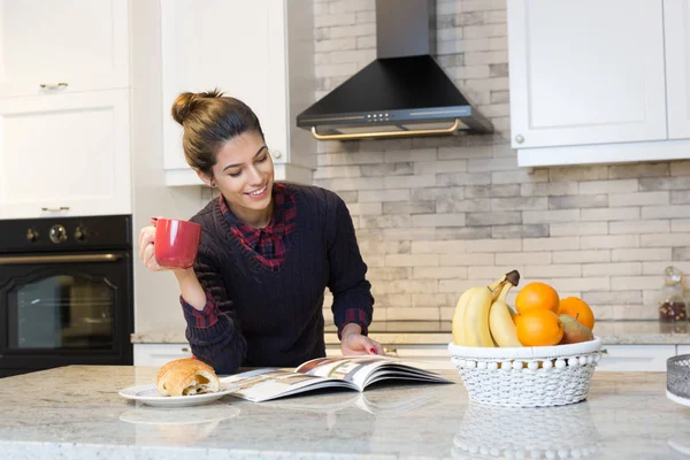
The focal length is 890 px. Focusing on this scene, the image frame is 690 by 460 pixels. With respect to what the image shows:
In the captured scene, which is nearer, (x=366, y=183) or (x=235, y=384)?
(x=235, y=384)

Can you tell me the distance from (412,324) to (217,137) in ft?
5.90

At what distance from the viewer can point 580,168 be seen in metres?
3.63

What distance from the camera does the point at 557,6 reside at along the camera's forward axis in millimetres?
3342

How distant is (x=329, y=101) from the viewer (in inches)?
138

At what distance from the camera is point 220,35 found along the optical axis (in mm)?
3682

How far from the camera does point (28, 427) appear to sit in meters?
1.38

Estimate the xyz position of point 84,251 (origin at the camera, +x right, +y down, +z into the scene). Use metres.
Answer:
(-1.03, 0.08, 3.54)

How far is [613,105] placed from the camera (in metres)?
3.28

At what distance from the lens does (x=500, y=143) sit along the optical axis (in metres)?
3.72

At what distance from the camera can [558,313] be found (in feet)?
4.88

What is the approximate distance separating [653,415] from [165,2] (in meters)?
2.99

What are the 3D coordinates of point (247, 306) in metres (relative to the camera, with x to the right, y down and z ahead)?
(-0.24, 0.19, 2.22)

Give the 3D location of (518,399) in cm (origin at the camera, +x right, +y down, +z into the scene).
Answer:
(27, 27, 139)

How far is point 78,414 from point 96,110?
2291 mm

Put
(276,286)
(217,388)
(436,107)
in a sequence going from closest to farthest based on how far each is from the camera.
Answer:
(217,388)
(276,286)
(436,107)

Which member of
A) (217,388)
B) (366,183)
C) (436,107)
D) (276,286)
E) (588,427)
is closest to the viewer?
(588,427)

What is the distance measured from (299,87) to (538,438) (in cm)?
275

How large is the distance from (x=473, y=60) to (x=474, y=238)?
29.6 inches

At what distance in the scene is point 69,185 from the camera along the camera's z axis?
140 inches

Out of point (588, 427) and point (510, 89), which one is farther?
point (510, 89)

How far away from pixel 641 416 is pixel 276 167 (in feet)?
8.13

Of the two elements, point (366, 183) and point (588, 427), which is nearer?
point (588, 427)
